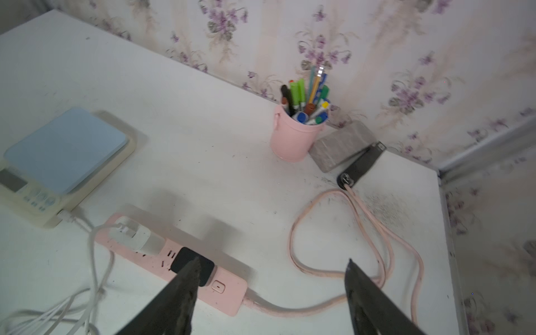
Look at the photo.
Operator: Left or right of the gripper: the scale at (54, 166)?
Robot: left
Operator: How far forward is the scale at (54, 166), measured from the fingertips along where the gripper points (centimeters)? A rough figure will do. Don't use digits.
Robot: twenty centimetres
